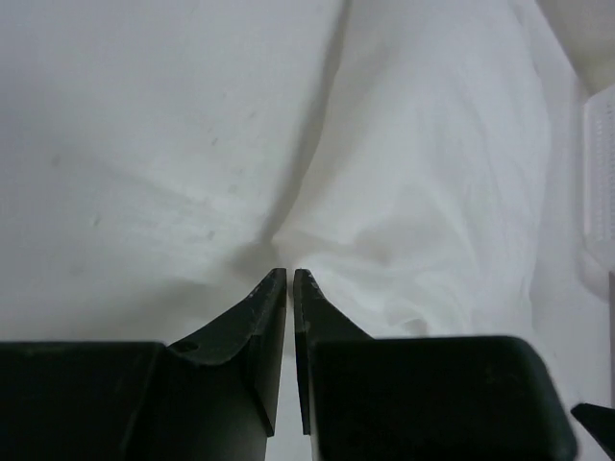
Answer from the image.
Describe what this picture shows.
The picture shows the dark fingers of a gripper in front of a piece of white fabric on a pale surface with faint spots, with part of a whitish object at the right edge.
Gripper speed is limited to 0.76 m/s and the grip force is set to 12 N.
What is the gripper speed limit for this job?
The gripper speed limit is 0.76 m/s.
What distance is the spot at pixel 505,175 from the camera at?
38.7cm
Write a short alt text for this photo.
A black gripper points toward rumpled white fabric lying on a pale, faintly spotted surface.
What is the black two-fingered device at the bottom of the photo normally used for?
It is normally used for gripping and picking up objects.
